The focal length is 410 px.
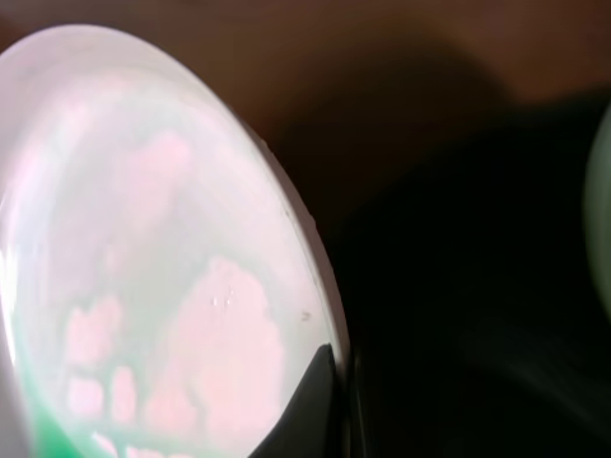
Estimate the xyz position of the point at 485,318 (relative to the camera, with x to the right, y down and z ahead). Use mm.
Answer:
(82, 41, 181)

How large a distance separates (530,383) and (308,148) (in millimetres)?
177

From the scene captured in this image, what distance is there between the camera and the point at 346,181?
24.1 cm

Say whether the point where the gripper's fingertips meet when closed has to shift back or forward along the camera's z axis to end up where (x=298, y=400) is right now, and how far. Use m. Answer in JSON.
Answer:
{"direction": "back", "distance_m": 0.023}

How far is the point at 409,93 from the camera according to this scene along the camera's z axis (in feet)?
0.77

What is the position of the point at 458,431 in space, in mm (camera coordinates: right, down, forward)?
(67, 89, 175)

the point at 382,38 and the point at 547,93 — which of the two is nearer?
the point at 547,93

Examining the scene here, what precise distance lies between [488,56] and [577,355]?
156 millimetres

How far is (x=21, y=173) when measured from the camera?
0.511 feet

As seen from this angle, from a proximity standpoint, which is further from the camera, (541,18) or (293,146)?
(293,146)

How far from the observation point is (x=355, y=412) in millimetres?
66

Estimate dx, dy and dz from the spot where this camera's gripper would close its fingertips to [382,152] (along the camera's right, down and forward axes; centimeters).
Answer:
(3.7, -7.9, 13.9)

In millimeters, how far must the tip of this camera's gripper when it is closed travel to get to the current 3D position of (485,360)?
112

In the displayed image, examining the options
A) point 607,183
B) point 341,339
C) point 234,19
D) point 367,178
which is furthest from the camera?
point 234,19

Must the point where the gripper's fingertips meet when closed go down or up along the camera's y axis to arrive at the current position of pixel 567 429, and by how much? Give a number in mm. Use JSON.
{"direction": "down", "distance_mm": 45}

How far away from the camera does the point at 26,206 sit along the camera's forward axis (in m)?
0.16

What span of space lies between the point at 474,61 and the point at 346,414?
0.21 metres

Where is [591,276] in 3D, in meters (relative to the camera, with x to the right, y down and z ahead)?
(0.120, 0.020, 0.163)

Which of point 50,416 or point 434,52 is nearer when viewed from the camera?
point 50,416

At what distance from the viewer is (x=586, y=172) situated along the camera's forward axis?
0.17m

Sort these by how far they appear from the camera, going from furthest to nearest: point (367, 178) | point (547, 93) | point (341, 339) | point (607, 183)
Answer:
point (367, 178)
point (547, 93)
point (607, 183)
point (341, 339)

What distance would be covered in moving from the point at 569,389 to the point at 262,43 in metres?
0.29

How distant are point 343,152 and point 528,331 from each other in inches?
5.52

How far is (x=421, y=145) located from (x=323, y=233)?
74 millimetres

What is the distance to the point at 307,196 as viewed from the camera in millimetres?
253

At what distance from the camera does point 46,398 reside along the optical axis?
0.522 feet

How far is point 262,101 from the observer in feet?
0.97
